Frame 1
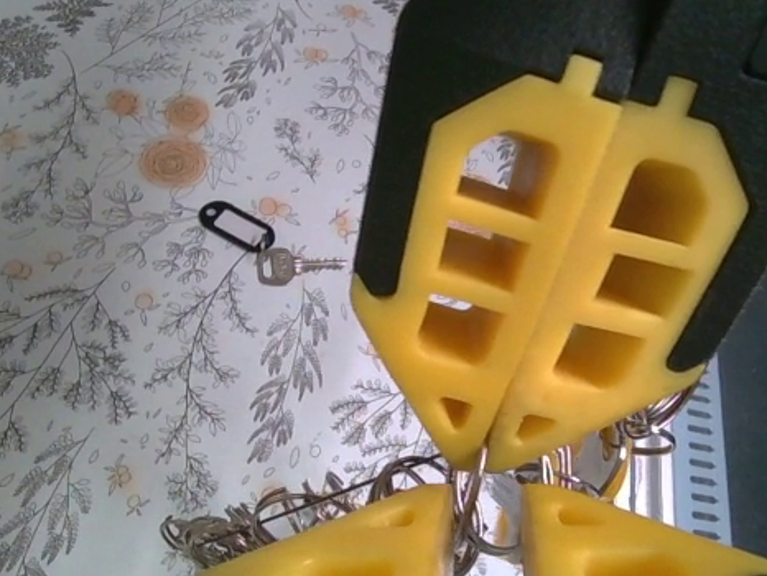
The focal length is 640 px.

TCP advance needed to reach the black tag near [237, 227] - 0.299 metres
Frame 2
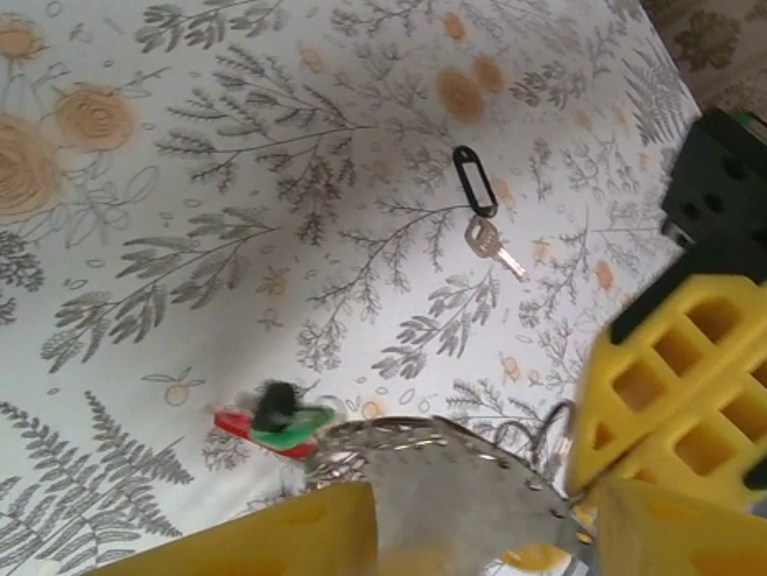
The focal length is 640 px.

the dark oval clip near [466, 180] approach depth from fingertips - 0.307 metres
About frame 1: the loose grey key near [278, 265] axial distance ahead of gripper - 0.287 metres
